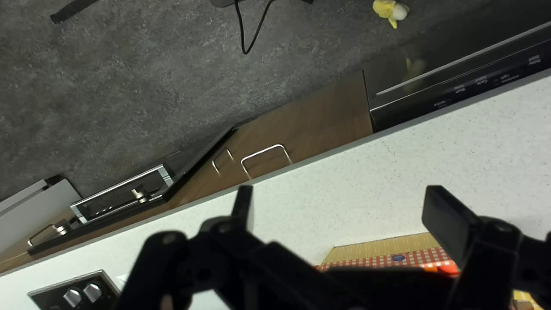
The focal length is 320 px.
The spot at x=359, y=239 has a depth from the camera of 0.55 meters.
Out of the spot at x=226, y=27 and the spot at x=178, y=139, the one further from the camera is the spot at x=178, y=139.
The spot at x=271, y=49 has a depth from the camera of 1.35 meters.
Of the spot at x=74, y=95 and the spot at x=504, y=47, nearest the camera position is the spot at x=504, y=47.
The spot at x=429, y=183 and the spot at x=359, y=239 sit about 0.15 meters from each other.
The segment joining the spot at x=504, y=47 and the spot at x=271, y=49 has a length of 0.95 meters.
The actual distance between the spot at x=226, y=27 and the spot at x=178, y=139 is close to 0.63 meters.
